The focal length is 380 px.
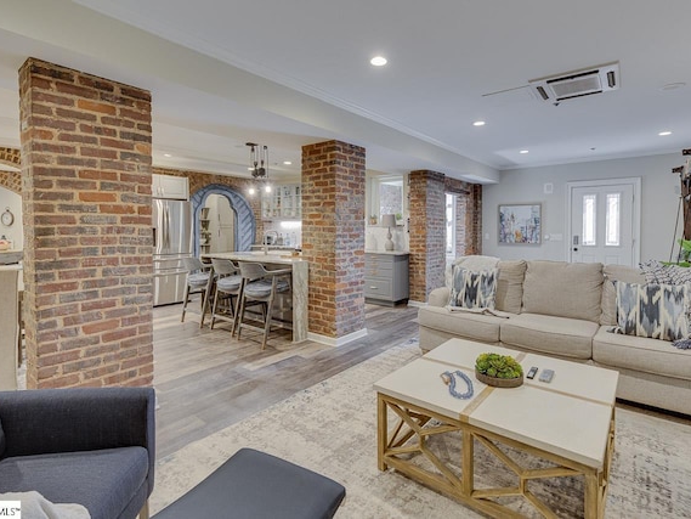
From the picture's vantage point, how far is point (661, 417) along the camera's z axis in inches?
99.6

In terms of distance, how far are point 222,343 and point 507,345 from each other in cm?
292

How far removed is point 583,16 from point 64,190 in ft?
10.8

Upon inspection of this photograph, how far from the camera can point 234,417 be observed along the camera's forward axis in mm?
2578

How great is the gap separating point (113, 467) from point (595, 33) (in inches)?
136

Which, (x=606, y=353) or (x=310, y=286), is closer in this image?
(x=606, y=353)

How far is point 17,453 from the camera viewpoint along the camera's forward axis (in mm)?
1460

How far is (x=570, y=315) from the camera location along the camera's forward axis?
3.33m

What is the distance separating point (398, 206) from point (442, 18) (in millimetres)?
4965

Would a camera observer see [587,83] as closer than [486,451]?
No

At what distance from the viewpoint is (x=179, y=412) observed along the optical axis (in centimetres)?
265

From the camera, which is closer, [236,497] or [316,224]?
[236,497]

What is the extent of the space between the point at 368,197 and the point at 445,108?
3.42 m

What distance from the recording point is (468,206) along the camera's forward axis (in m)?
7.62

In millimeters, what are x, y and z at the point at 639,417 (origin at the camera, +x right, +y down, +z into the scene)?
(2021, 1084, 2534)

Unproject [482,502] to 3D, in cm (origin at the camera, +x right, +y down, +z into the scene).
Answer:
(61, 108, 166)

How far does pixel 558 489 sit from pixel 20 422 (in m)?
2.37

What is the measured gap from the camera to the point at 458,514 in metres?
1.67

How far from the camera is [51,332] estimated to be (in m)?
2.29

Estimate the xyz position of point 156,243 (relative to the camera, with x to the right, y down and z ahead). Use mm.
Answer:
(-3042, -254, 6107)

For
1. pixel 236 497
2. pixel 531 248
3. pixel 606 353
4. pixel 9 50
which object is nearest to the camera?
pixel 236 497

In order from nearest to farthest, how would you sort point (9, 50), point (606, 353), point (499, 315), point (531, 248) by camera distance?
point (9, 50)
point (606, 353)
point (499, 315)
point (531, 248)

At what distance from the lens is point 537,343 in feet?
9.88
